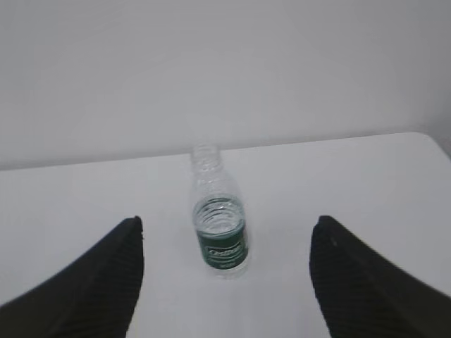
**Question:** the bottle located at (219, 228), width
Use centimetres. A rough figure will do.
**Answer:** 6cm

